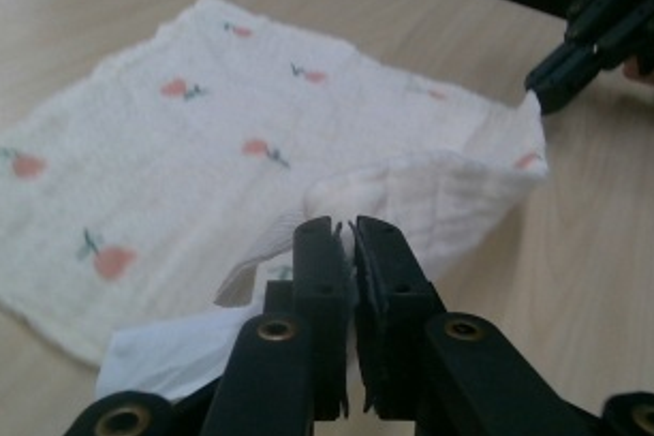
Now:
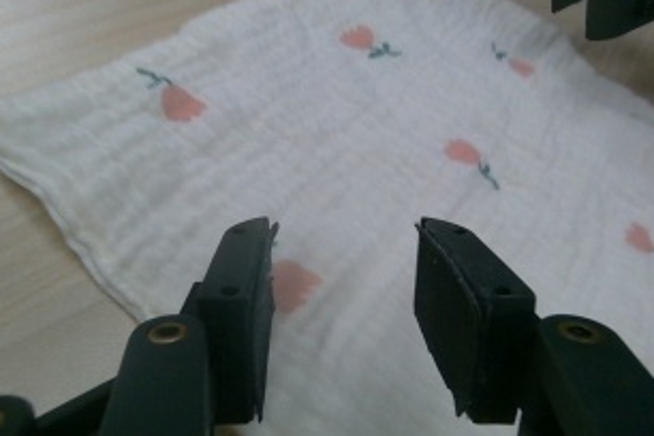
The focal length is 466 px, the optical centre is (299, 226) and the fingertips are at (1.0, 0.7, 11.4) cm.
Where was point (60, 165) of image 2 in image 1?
out of view
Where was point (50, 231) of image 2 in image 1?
out of view
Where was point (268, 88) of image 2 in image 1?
[97, 140]
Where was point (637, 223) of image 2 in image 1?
[404, 165]
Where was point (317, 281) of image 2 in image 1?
[134, 256]
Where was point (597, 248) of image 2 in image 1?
[366, 190]
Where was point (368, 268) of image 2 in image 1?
[176, 240]
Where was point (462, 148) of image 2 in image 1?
[255, 145]
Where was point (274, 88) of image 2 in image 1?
[103, 139]
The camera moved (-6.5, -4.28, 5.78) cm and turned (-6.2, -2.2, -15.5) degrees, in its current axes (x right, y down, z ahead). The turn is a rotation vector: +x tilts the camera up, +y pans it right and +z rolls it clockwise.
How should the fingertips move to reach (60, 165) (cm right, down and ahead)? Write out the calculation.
Same point in image 1: out of view, so can't triangulate
Depth ≈ 13.8 cm
Right of the camera = (x - centre x) × depth / focal length = (60 - 299) × 13.8 / 466 = -7.1 cm
Down from the camera = (y - centre y) × depth / focal length = (165 - 226) × 13.8 / 466 = -1.8 cm
From the fingertips = (right, down, depth) - fingertips = (-7.1, -1.8, 13.8) - (1.0, 0.7, 11.4) = (-8.1, -2.5, 2.4) cm
Would closing now pinch that exact spot? no
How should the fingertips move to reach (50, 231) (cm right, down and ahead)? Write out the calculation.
Same point in image 1: out of view, so can't triangulate
Depth ≈ 12.6 cm
Right of the camera = (x - centre x) × depth / focal length = (50 - 299) × 12.6 / 466 = -6.7 cm
Down from the camera = (y - centre y) × depth / focal length = (231 - 226) × 12.6 / 466 = 0.1 cm
From the fingertips = (right, down, depth) - fingertips = (-6.7, 0.1, 12.6) - (1.0, 0.7, 11.4) = (-7.7, -0.6, 1.2) cm
Would closing now pinch that exact spot? no
